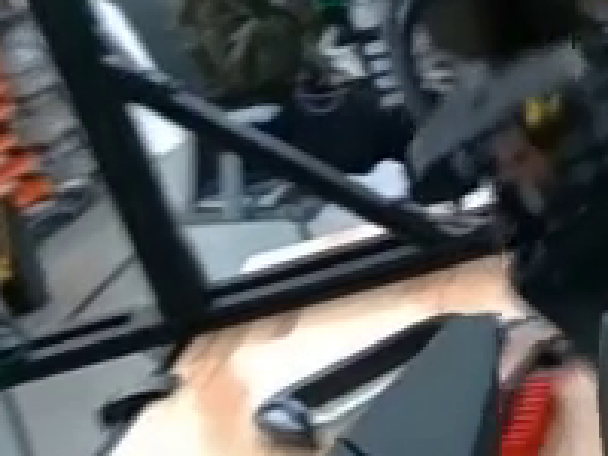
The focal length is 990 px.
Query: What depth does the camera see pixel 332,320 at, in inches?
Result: 30.1 inches.
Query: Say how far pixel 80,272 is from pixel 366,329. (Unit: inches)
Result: 152.3 inches.
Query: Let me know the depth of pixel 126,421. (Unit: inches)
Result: 28.8 inches.
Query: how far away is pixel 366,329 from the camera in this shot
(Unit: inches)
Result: 28.2 inches.
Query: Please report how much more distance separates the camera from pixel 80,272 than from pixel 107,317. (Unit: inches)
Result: 139.2 inches.
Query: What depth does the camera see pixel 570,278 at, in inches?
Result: 12.5 inches.
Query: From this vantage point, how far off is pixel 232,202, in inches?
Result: 113.3 inches.
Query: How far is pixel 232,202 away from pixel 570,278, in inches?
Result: 101.5 inches.
